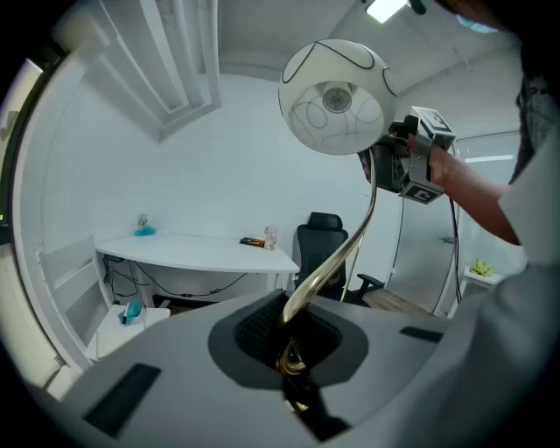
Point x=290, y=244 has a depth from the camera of 122 centimetres.
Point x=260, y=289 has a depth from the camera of 120 centimetres.
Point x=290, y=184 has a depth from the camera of 113 centimetres.
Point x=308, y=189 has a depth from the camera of 118 centimetres.
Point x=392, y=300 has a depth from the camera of 140 centimetres.
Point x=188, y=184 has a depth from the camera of 93 centimetres.
